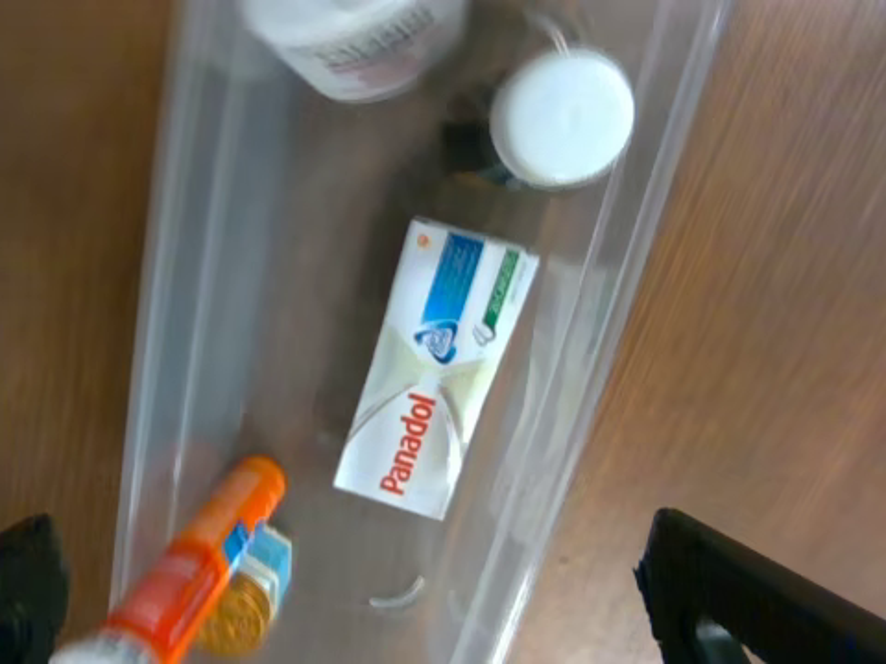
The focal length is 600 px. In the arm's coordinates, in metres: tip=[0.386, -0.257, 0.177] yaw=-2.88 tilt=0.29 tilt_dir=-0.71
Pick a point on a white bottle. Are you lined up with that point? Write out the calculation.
White bottle: pixel (360, 47)
Where the gripper would land: (419, 334)
Offset right in the image ~ -0.017 m
Offset up in the image ~ 0.098 m
Image right, in the arm's axes = (cos(yaw), sin(yaw)) = (cos(-2.88), sin(-2.88)) = (-0.966, -0.259)
Image up, in the arm's axes = (-sin(yaw), cos(yaw)) = (0.259, -0.966)
Move = offset right * image right + offset up * image up = -0.017 * (-0.966, -0.259) + 0.098 * (0.259, -0.966) = (0.042, -0.090) m
Target = tip + move = (0.386, -0.257) + (0.042, -0.090) = (0.428, -0.347) m
Length of the move = sqrt(0.042**2 + (-0.090)**2) = 0.099 m
Lined up (within 0.02 m)? 0.099 >= 0.02, so no
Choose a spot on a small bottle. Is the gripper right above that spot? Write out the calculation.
Small bottle: pixel (146, 635)
Where the gripper would land: (419, 334)
Offset right in the image ~ -0.073 m
Offset up in the image ~ -0.077 m
Image right, in the arm's axes = (cos(yaw), sin(yaw)) = (cos(-2.88), sin(-2.88)) = (-0.966, -0.259)
Image up, in the arm's axes = (-sin(yaw), cos(yaw)) = (0.259, -0.966)
Move = offset right * image right + offset up * image up = -0.073 * (-0.966, -0.259) + (-0.077) * (0.259, -0.966) = (0.051, 0.093) m
Target = tip + move = (0.386, -0.257) + (0.051, 0.093) = (0.437, -0.164) m
Length of the move = sqrt(0.051**2 + 0.093**2) = 0.106 m
Lined up (within 0.02 m)? 0.106 >= 0.02, so no
